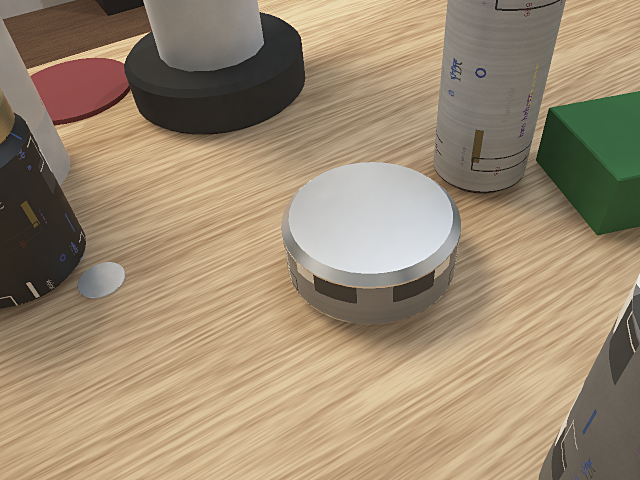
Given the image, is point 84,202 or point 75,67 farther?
point 75,67

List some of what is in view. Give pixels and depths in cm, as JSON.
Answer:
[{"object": "can", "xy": [371, 242], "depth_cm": 24.6}, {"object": "coaster", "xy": [81, 88], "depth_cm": 43.0}]

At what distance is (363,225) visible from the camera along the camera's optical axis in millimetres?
254

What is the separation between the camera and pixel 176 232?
0.312 metres

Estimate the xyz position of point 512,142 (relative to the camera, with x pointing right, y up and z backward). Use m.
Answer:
(0.100, 0.051, -0.287)

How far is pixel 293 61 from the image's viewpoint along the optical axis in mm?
378

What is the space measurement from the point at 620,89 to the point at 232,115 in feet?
0.875

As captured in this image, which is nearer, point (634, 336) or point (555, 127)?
point (634, 336)

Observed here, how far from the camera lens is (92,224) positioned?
0.322m

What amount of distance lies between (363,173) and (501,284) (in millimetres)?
87

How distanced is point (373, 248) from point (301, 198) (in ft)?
0.161

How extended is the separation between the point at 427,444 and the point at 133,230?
0.199m

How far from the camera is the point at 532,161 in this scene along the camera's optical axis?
332mm

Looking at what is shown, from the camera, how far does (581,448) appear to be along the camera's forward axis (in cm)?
15.0

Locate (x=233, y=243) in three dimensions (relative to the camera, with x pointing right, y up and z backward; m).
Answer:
(-0.047, -0.002, -0.302)

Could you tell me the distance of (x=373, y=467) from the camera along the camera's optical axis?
211 millimetres

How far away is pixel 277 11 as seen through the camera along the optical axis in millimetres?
515

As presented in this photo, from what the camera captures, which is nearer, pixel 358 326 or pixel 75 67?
pixel 358 326
